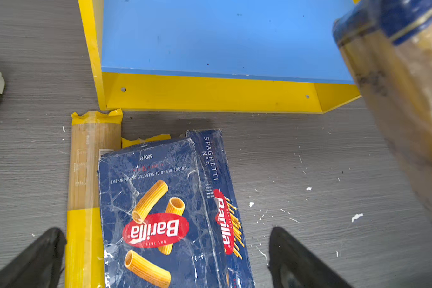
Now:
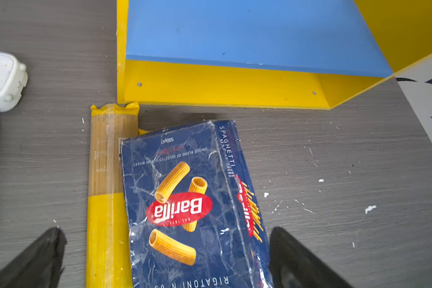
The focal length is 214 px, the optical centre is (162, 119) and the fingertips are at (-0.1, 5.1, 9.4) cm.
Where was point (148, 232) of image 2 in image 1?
[124, 253]
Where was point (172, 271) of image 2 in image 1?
out of view
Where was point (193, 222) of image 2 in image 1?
[169, 245]
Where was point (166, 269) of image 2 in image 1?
out of view
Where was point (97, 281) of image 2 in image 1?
out of view
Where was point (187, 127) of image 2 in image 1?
[167, 144]
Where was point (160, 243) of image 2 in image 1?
[135, 264]
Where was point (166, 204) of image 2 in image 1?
[142, 224]
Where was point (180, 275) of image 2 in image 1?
out of view
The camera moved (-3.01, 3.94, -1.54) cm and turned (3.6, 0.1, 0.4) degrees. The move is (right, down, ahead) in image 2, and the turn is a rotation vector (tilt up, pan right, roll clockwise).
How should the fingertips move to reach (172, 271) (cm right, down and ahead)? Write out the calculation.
Same point in image 1: out of view, so can't triangulate
Depth by eye ≈ 25.6 cm
Right of the camera ≈ 1.1 cm
Down from the camera ≈ 17.1 cm
From the fingertips = (right, down, depth) - fingertips = (1.1, 17.1, 25.6) - (-0.1, 5.1, 9.4) = (1.2, 12.0, 16.2) cm
Would closing now pinch that exact spot? no
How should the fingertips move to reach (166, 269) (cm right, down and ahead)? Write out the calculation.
Same point in image 1: out of view, so can't triangulate
Depth by eye ≈ 25.8 cm
Right of the camera ≈ 0.4 cm
Down from the camera ≈ 17.1 cm
From the fingertips = (right, down, depth) - fingertips = (0.4, 17.1, 25.8) - (-0.1, 5.1, 9.4) = (0.5, 12.0, 16.4) cm
Would closing now pinch that exact spot? no
